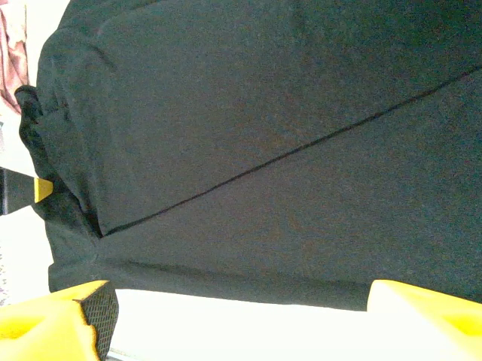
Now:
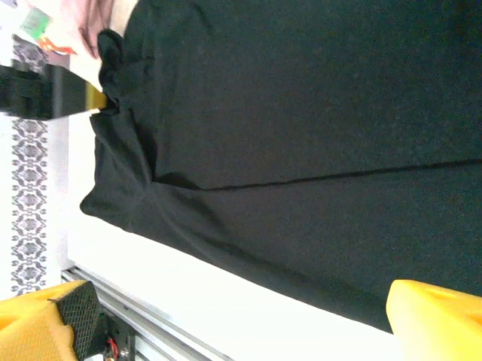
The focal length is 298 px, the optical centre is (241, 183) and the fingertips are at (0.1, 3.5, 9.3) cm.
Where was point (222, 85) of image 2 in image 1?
[138, 113]
